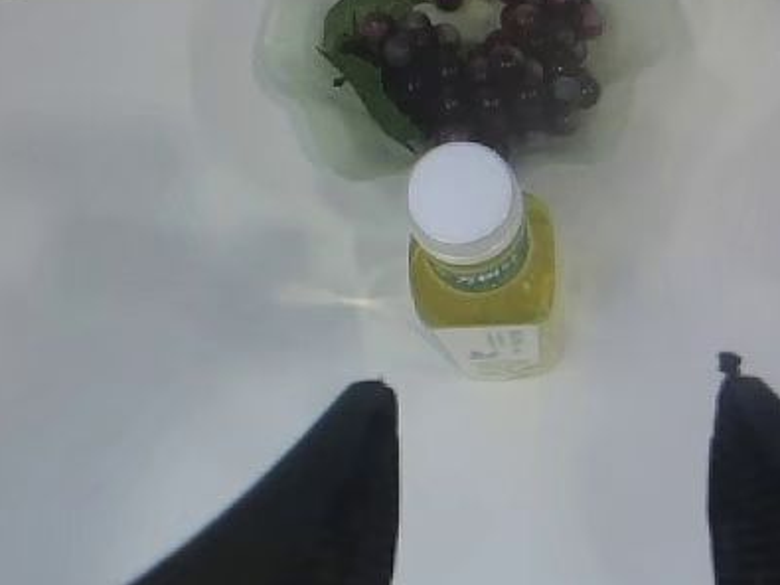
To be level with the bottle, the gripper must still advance 20.0 centimetres.
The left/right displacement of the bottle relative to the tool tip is 2.1 centimetres to the left.
